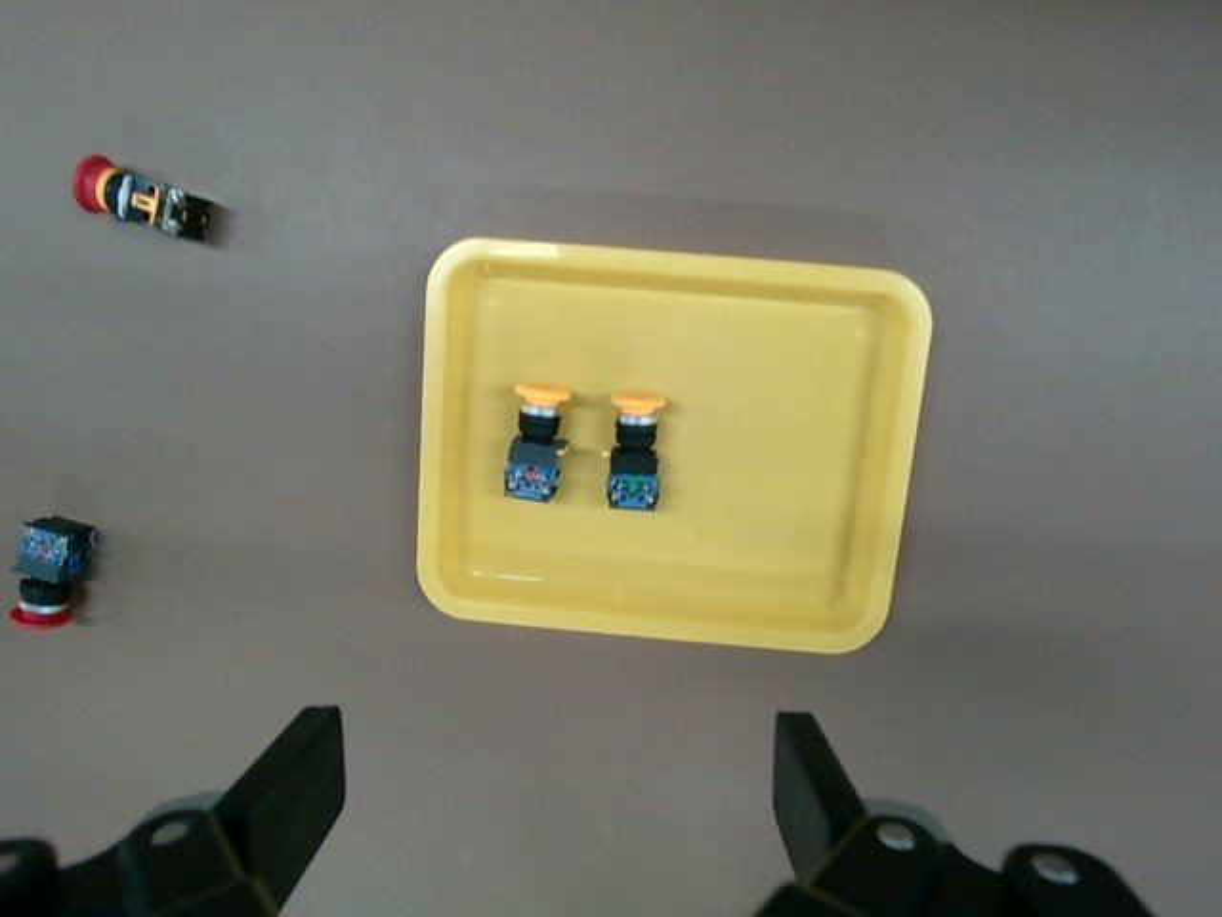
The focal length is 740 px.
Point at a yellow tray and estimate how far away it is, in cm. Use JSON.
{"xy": [787, 363], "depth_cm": 51.5}
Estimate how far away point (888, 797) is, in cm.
56.9
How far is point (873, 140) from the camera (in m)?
0.486
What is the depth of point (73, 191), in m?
0.487
